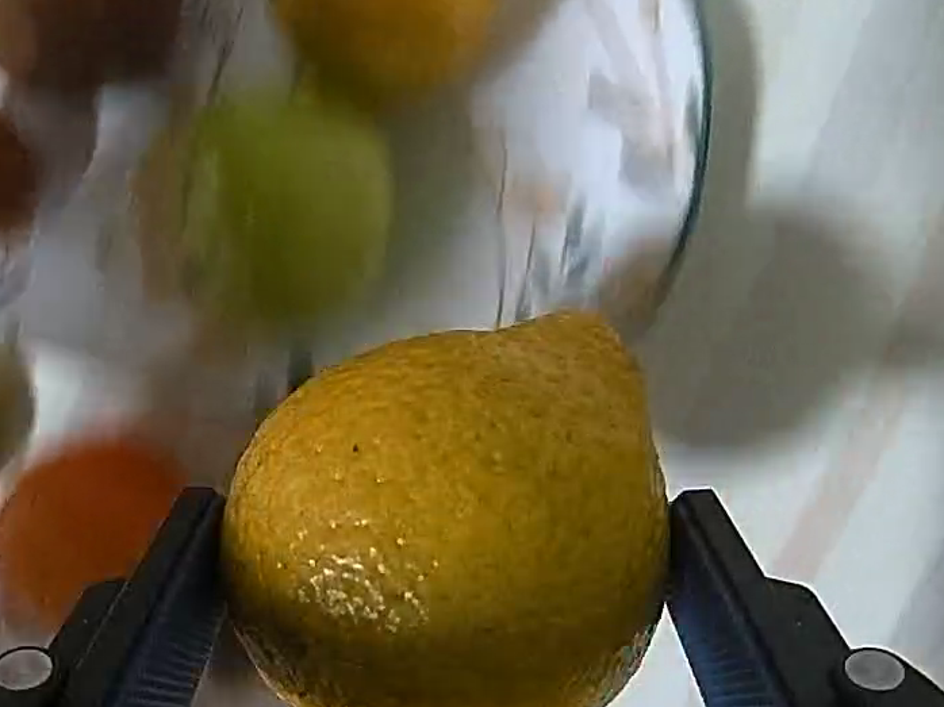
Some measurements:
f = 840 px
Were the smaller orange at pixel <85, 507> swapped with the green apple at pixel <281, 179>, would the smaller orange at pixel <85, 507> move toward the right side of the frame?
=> yes
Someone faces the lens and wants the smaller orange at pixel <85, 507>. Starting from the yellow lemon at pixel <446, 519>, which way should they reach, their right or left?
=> right
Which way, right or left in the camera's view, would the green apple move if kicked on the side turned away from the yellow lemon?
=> right
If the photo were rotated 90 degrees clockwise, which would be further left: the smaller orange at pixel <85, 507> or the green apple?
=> the smaller orange
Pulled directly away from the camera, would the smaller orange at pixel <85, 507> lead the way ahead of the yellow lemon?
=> yes
